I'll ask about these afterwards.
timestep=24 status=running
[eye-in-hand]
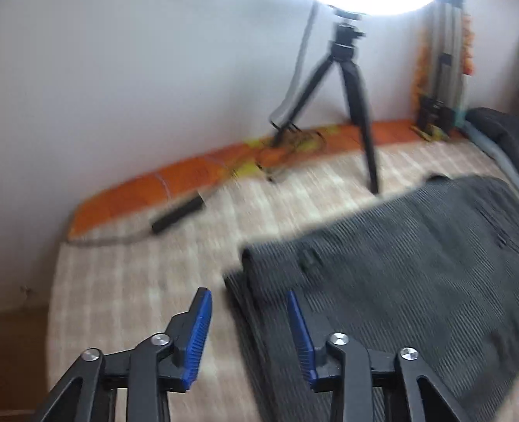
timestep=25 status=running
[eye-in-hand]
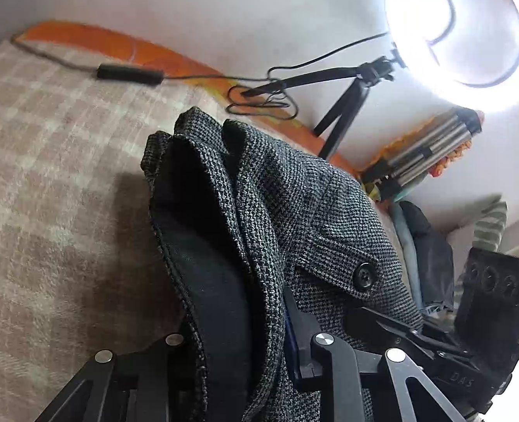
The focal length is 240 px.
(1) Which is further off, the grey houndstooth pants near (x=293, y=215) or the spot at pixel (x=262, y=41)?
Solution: The spot at pixel (x=262, y=41) lies farther out.
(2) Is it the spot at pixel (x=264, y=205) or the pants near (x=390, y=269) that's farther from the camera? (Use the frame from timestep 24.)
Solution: The spot at pixel (x=264, y=205), it's more distant.
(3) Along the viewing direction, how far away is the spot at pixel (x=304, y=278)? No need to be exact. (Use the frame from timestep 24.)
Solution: That's 18 centimetres.
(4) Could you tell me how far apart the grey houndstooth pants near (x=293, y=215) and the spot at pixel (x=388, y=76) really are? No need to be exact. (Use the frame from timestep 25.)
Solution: 25 centimetres
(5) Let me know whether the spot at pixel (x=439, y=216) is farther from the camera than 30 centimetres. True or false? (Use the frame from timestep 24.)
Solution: false
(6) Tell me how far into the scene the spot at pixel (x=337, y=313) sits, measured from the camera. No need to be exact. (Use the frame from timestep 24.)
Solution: It's roughly 17 centimetres from the lens.
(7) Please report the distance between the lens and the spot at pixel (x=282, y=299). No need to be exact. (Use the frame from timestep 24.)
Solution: Around 18 centimetres.
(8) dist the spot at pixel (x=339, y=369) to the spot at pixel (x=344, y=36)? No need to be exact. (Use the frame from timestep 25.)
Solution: I get 35 centimetres.
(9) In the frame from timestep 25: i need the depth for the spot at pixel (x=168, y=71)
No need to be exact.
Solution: Looks like 22 centimetres.
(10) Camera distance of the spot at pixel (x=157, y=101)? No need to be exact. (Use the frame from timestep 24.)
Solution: Close to 27 centimetres.
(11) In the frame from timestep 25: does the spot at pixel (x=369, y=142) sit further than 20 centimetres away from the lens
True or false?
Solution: true
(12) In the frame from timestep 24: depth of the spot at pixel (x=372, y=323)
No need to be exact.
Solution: About 15 centimetres.
